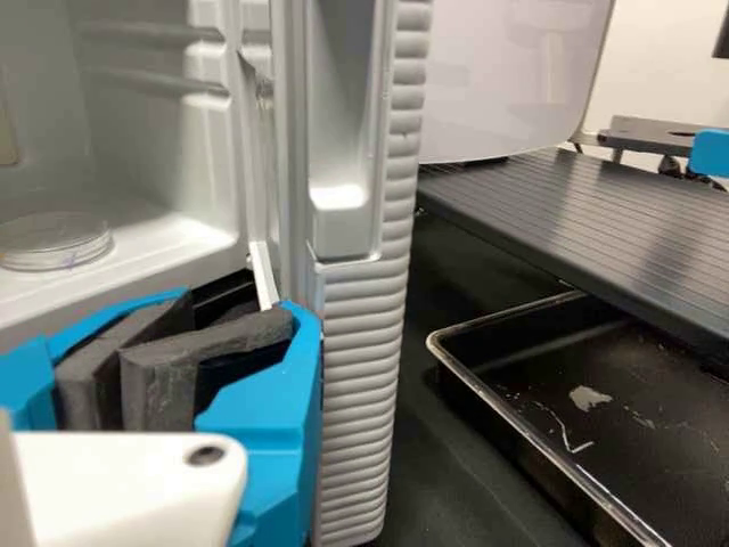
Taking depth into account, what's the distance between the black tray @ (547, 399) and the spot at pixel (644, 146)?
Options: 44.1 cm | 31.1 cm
31.1 cm
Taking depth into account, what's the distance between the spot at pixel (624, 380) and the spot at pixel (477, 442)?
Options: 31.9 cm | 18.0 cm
18.0 cm
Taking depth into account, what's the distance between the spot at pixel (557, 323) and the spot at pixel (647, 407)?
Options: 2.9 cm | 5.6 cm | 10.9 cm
10.9 cm
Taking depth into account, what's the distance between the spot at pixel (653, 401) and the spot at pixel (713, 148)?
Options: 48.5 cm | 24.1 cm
24.1 cm
